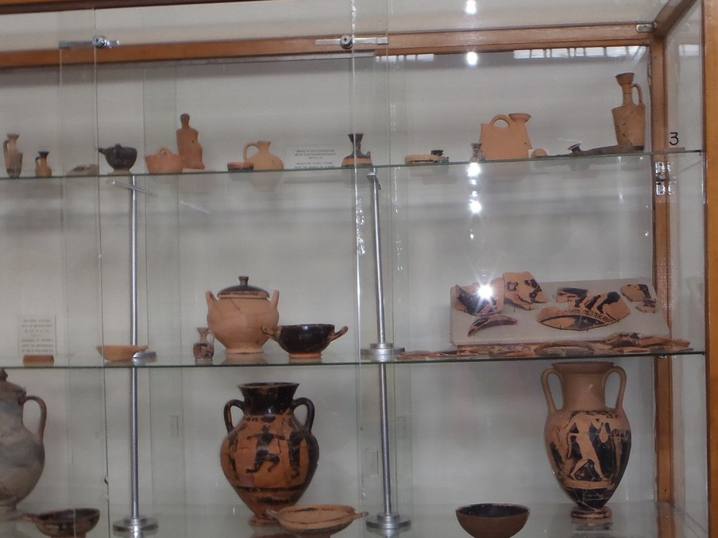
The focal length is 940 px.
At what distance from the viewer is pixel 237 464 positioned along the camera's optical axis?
1.93 m

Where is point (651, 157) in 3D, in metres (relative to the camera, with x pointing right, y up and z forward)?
(0.59, 0.22, 1.90)

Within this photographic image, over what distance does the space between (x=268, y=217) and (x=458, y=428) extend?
62cm

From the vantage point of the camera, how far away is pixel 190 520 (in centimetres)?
202

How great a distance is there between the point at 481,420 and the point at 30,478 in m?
1.00

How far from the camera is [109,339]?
197 cm

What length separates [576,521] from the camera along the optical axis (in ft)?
6.21

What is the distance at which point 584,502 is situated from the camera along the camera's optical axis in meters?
1.88

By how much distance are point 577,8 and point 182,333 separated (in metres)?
1.08

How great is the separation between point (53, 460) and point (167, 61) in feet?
3.04

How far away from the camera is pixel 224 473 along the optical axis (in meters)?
1.99

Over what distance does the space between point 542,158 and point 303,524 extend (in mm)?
892

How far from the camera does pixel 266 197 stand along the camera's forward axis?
208 centimetres

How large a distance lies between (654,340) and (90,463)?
1.25 meters

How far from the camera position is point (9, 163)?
207cm

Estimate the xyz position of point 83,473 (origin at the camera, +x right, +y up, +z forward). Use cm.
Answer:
(-62, -46, 209)

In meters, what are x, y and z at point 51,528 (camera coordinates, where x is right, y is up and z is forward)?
(-0.66, -0.56, 1.99)

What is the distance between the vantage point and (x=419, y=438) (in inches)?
79.3
